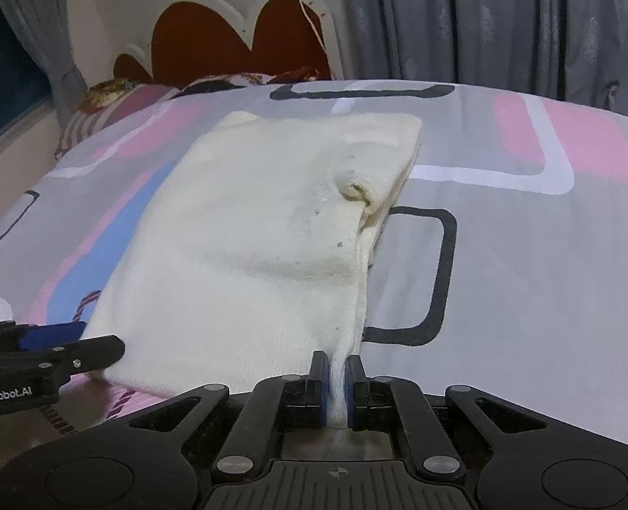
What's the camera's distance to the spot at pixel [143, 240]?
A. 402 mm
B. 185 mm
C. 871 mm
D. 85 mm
B
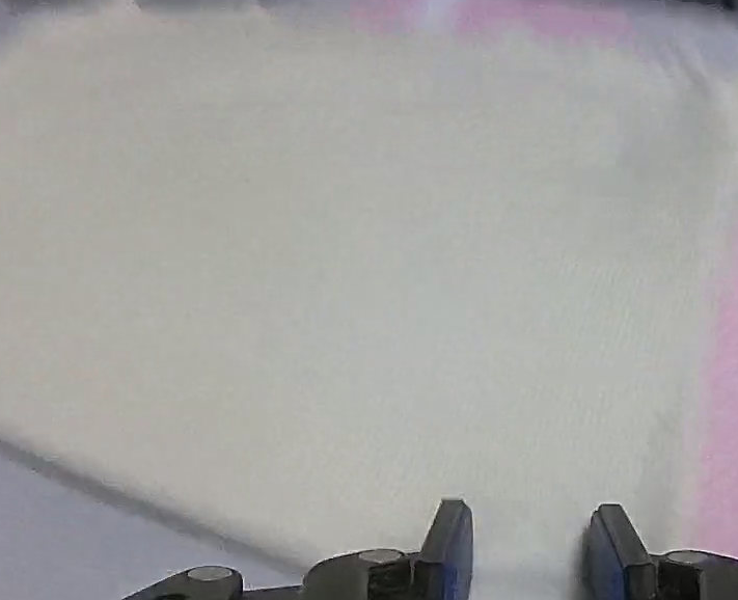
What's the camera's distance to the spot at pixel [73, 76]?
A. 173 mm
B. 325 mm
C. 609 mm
B
